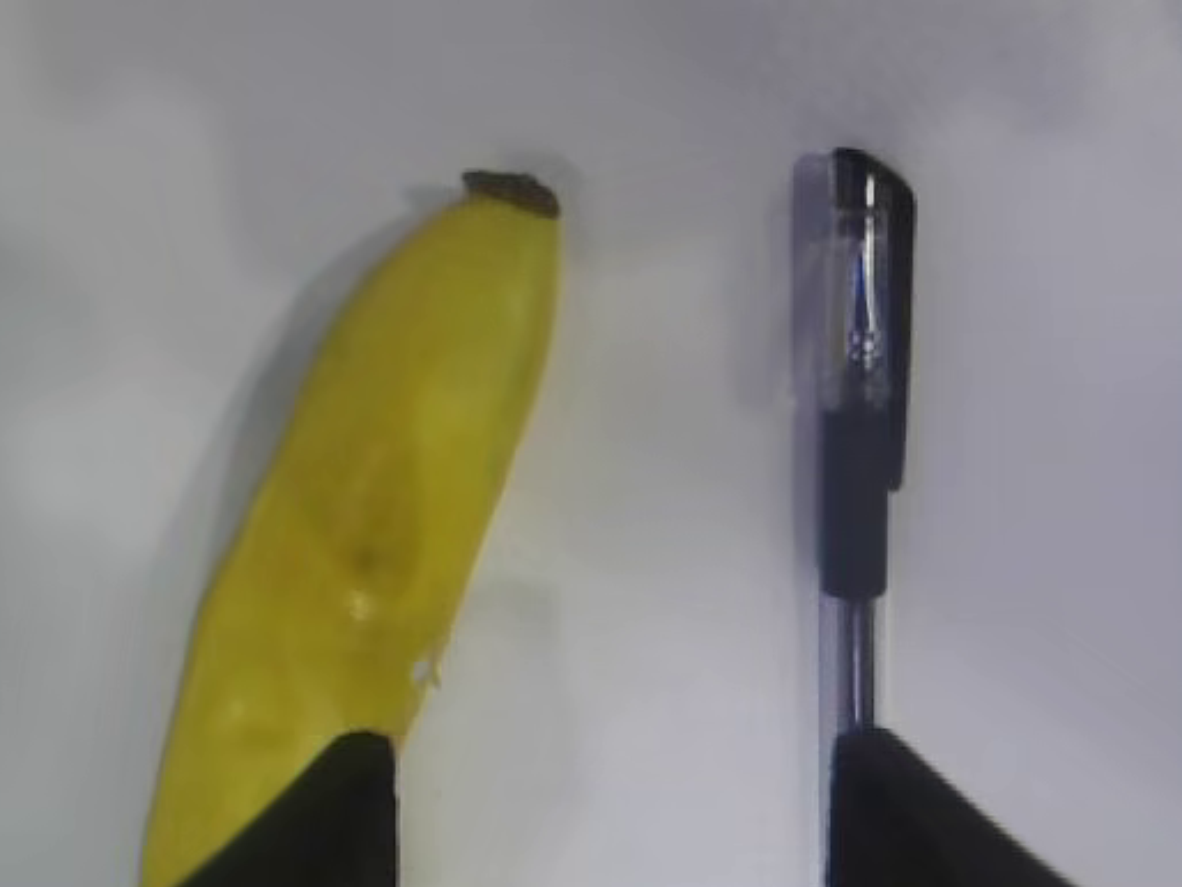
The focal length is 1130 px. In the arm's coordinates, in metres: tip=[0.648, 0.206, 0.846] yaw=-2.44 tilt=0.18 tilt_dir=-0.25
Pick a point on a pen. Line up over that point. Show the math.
Pen: at (856, 460)
Going straight down, the gripper lands at: (650, 612)
Gap right in the image ≈ 0.032 m
Gap up in the image ≈ 0.027 m
Image right, in the arm's axes = (cos(yaw), sin(yaw)) = (cos(-2.44), sin(-2.44)) = (-0.764, -0.645)
Image up, in the arm's axes = (-sin(yaw), cos(yaw)) = (0.645, -0.764)
Move = gap right × image right + gap up × image up = 0.032 × (-0.764, -0.645) + 0.027 × (0.645, -0.764) = (-0.007, -0.041) m
Target = tip + move = (0.648, 0.206) + (-0.007, -0.041) = (0.641, 0.165) m
Distance to move = √((-0.007)² + (-0.041)²) = 0.042 m
Lined up already (within 0.02 m)? 0.042 ≥ 0.02, so no
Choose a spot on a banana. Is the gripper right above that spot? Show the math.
Banana: at (371, 529)
Going straight down, the gripper lands at: (650, 612)
Gap right in the image ≈ -0.036 m
Gap up in the image ≈ 0.021 m
Image right, in the arm's axes = (cos(yaw), sin(yaw)) = (cos(-2.44), sin(-2.44)) = (-0.764, -0.645)
Image up, in the arm's axes = (-sin(yaw), cos(yaw)) = (0.645, -0.764)
Move = gap right × image right + gap up × image up = -0.036 × (-0.764, -0.645) + 0.021 × (0.645, -0.764) = (0.041, 0.007) m
Target = tip + move = (0.648, 0.206) + (0.041, 0.007) = (0.689, 0.213) m
Distance to move = √(0.041² + 0.007²) = 0.042 m
Lined up (within 0.02 m)? 0.042 ≥ 0.02, so no
